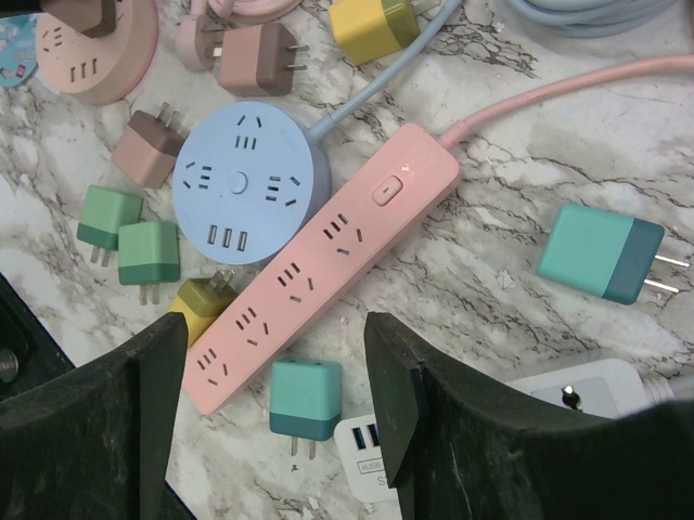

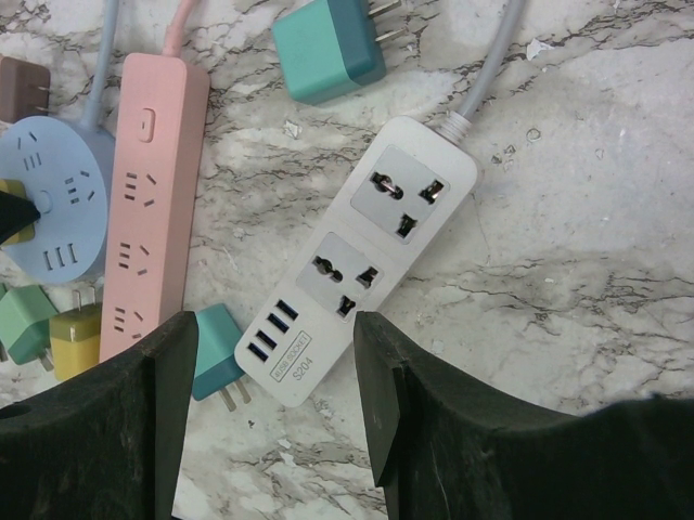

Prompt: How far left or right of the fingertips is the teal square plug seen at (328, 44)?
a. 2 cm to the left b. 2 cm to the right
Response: b

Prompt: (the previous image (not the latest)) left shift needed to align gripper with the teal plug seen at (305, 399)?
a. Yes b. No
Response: b

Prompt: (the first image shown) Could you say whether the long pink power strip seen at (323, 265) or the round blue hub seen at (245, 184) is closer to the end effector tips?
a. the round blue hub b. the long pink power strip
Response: b

